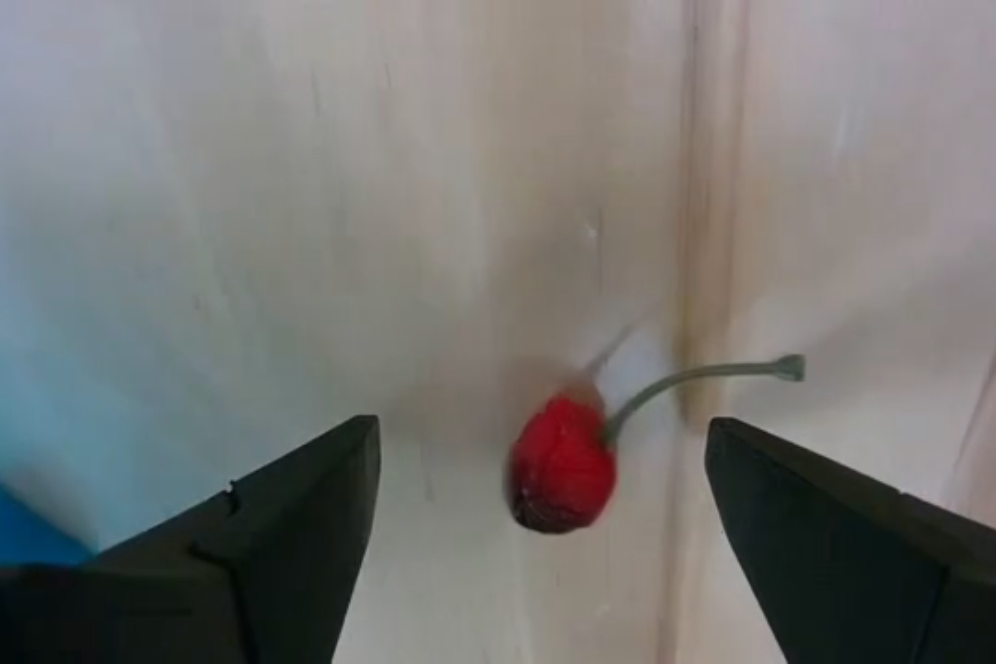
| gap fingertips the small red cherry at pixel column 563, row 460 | 0.7 cm |
